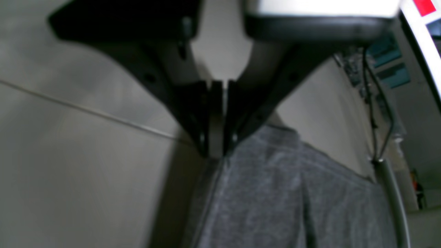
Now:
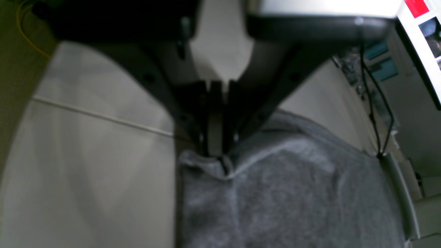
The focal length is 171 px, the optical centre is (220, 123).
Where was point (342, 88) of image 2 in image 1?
[343, 89]
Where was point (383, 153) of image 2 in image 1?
[380, 159]
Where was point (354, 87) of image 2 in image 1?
[357, 89]
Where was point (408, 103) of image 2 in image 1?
[418, 112]
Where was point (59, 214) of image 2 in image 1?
out of view
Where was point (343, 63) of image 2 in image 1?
[346, 63]
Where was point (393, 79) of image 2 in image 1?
[405, 86]
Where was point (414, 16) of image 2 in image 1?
[421, 15]
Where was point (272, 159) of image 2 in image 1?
hidden
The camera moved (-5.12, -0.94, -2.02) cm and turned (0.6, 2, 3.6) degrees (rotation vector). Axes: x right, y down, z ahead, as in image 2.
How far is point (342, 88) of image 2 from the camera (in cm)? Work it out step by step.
In image 1: (343, 89)
Lens distortion: too large to triangulate
Depth by eye ≈ 56.9 cm
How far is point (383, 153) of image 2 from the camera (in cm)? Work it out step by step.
In image 1: (380, 159)
Lens distortion: too large to triangulate
Depth by eye ≈ 56.4 cm
